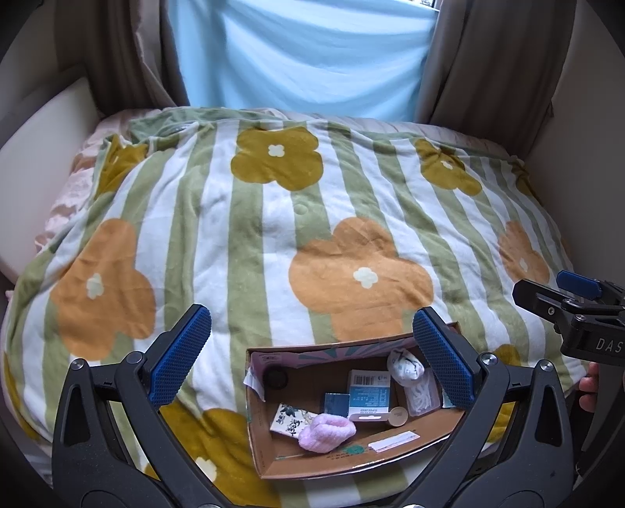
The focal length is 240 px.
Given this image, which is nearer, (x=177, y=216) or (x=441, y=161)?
(x=177, y=216)

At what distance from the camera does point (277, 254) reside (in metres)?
0.473

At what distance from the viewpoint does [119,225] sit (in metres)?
0.414

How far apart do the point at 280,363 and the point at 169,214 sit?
15.26 inches

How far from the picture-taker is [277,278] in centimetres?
44.7

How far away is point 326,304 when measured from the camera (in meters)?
0.424

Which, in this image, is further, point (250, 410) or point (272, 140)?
point (272, 140)

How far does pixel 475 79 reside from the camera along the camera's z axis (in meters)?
0.601

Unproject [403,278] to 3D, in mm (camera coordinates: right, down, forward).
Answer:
(189, 55, 464)

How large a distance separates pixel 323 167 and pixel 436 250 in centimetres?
34.7

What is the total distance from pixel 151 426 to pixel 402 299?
0.453m

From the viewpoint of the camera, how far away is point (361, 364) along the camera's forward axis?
0.361 metres

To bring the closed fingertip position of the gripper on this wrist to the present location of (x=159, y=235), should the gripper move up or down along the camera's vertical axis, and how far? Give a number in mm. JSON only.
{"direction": "up", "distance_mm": 69}

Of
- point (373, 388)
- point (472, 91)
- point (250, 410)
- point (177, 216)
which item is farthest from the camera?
point (472, 91)

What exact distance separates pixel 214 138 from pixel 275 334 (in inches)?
22.01

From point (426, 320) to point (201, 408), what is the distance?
37.1 cm

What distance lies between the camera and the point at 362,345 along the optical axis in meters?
0.300

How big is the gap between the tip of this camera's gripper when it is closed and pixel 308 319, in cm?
28.6

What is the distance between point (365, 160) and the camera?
0.633 m

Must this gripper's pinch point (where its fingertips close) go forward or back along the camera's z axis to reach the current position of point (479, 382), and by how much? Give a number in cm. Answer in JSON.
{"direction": "back", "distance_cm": 7.0}

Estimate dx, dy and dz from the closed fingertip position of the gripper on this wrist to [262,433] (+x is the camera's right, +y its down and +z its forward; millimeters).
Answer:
(-64, 209, 118)

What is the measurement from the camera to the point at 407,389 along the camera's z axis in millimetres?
315

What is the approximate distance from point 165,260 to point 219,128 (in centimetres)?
43.8

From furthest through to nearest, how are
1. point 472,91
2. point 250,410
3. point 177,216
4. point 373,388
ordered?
point 472,91 → point 177,216 → point 373,388 → point 250,410

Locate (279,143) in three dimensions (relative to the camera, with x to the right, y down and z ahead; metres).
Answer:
(-0.086, -0.297, 0.615)

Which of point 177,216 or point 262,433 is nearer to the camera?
point 262,433

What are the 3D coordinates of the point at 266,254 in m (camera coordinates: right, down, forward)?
(-0.086, 0.007, 0.472)
